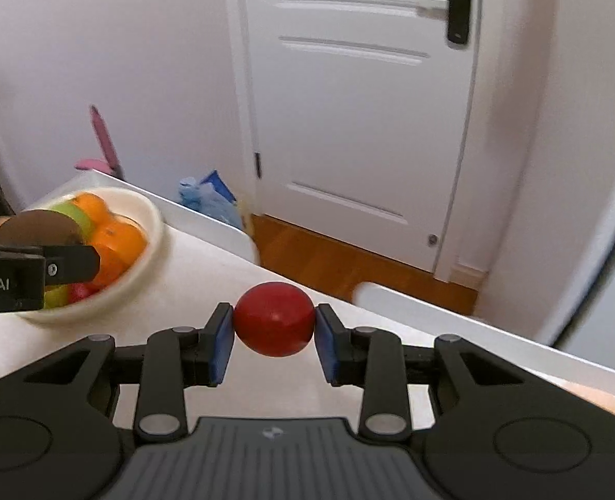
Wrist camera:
What's the range from the camera to the table seen at <184, 302>? (Unit: centimetres)
33.8 cm
What distance separates the kiwi seen at <36, 229> from the camera? (Unit: centimetres)
15.9 cm
how far apart the kiwi seen at <36, 229> and the bowl seen at <147, 235>
(Unit: centimetres)
22.3 cm
the bowl seen at <147, 235> vs the small red round fruit seen at <273, 325>, which is further away
The bowl
I need the actual distance from the table seen at <184, 302> to the small red round fruit seen at <273, 325>, not the on-screen one. (Unit: centimetres)
23.3 cm
Measure the spot at pixel <466, 275> to the spot at pixel <350, 30>, straight line. (Unit: centimetres)
92.4 cm
